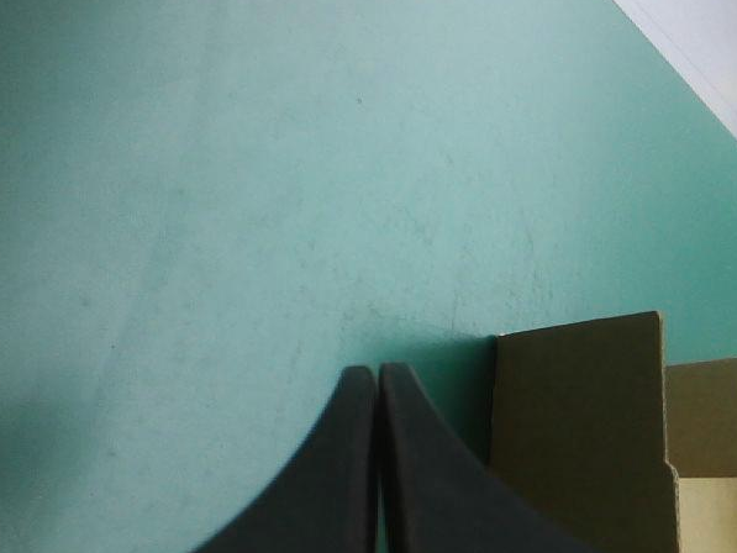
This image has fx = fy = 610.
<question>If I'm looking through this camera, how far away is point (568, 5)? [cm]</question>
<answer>47.8 centimetres</answer>
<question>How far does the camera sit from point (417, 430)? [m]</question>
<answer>0.091 metres</answer>
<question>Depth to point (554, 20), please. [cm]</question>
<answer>45.9 centimetres</answer>
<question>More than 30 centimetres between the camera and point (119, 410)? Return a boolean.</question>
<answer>False</answer>
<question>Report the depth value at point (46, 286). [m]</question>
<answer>0.206 metres</answer>
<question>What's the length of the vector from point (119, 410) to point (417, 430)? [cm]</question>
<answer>15.5 centimetres</answer>
